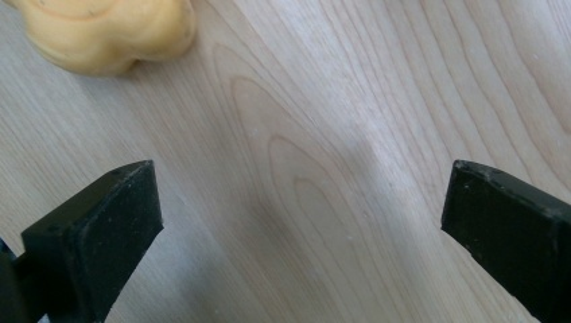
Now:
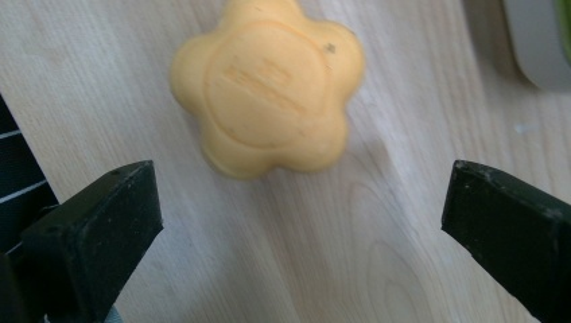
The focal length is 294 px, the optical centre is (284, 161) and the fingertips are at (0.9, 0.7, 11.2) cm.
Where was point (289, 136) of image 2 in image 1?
[106, 0]
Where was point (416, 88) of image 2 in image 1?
out of view
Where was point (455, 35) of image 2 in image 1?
out of view
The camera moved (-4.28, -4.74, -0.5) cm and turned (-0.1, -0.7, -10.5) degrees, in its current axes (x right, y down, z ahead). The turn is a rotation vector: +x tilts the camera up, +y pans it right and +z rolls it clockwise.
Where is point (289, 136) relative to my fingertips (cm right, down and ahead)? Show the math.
Same point in image 1: (106, 0)
Lens distortion: small
Without the rotation = (106, 0) rotated by (0.1, 0.7, 10.5) degrees = (143, -29)
Parallax in y = -29 - 136 = -165 px
Pixels from centre = -29 - 161 = -190 px
Depth = (focal length * move down - pixels from centre * move ahead) / parallax = (294 * (-4.74) - (-190) * (-0.5)) / (-165) = (-1393.56 - 95) / (-165) = -1488.56 / (-165) = 9.0 cm
Right of the camera = (x - centre x) * depth / focal length = (289 - 284) * 9.0 / 294 = 0.2 cm
Down from the camera = (y - centre y) * depth / focal length = (136 - 161) * 9.0 / 294 = -0.8 cm
Offset = (right, down, depth) - fingertips = (0.2, -0.8, 9.0) - (0.9, 0.7, 11.2) = (-0.7, -1.5, -2.2) cm
Between the fingers? no
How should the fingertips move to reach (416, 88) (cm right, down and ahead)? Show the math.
Same point in image 1: out of view, so can't triangulate
Depth ≈ 12.3 cm
Right of the camera = (x - centre x) * depth / focal length = (416 - 284) * 12.3 / 294 = 5.5 cm
Down from the camera = (y - centre y) * depth / focal length = (88 - 161) * 12.3 / 294 = -3.1 cm
Offset = (right, down, depth) - fingertips = (5.5, -3.1, 12.3) - (0.9, 0.7, 11.2) = (4.6, -3.8, 1.1) cm
Between the fingers? no
